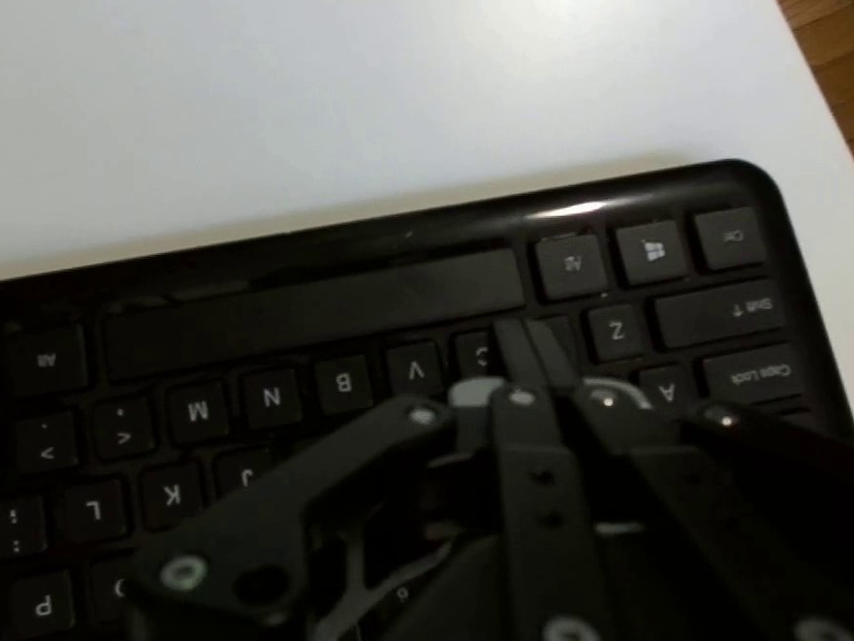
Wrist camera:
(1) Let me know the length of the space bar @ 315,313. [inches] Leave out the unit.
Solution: 4.3
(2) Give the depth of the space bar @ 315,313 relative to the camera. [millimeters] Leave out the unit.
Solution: 189
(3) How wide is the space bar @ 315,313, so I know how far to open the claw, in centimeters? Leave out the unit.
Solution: 1.7
